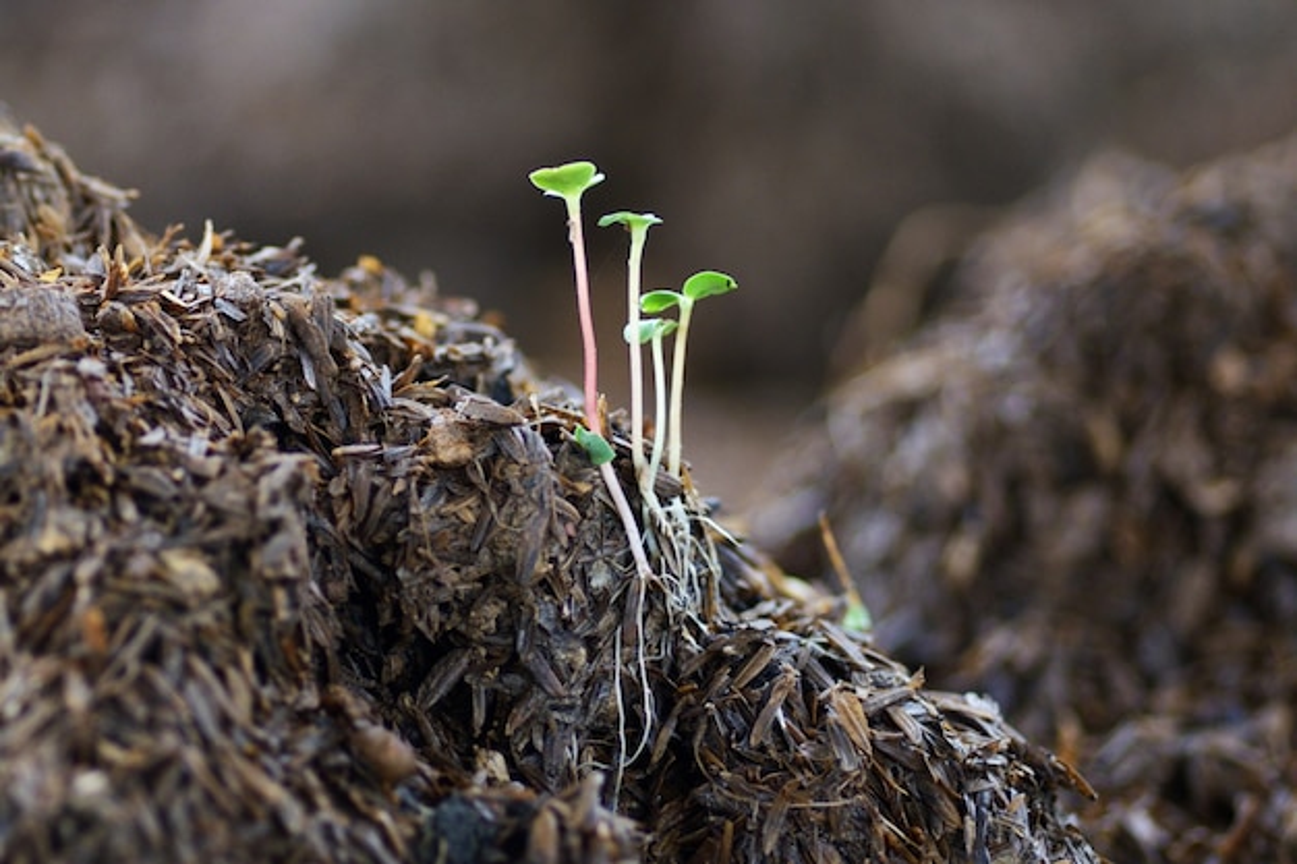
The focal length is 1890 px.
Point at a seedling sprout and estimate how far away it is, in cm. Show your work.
Pixel: (593, 436)
Endpoints: (560, 166), (643, 577)
Size in pixels = √((643 - 560)² + (577 - 166)²) = 419 px
Physical size ≈ 6.3 cm
Depth = focal length · physical size / size in pixels = 1890 · 6.3 / 419 = 28.4 cm
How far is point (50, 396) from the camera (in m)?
0.255
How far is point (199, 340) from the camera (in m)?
0.279
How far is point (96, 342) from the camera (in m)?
0.268
